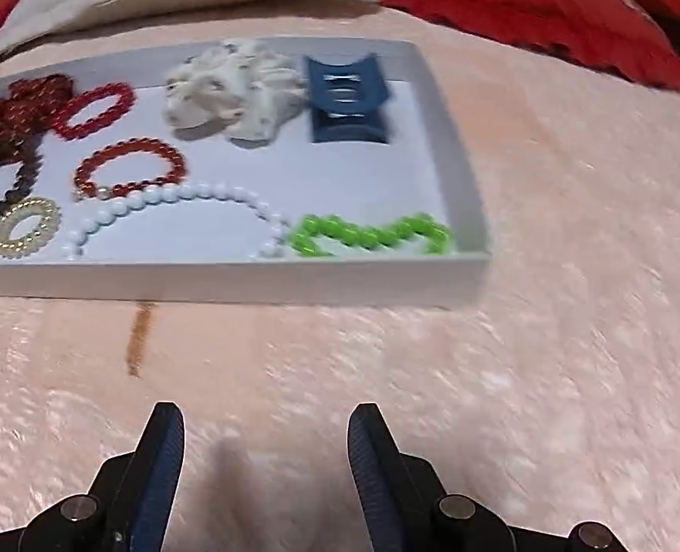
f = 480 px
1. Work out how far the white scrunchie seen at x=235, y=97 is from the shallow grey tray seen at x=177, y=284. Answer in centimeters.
12.6
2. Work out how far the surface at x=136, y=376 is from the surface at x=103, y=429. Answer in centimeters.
2.5
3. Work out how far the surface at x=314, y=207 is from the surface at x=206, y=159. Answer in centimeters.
7.5
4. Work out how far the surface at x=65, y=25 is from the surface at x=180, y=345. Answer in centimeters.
38.7
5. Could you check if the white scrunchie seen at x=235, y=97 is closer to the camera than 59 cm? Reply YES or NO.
YES.
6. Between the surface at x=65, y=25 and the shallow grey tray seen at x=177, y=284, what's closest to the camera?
shallow grey tray seen at x=177, y=284
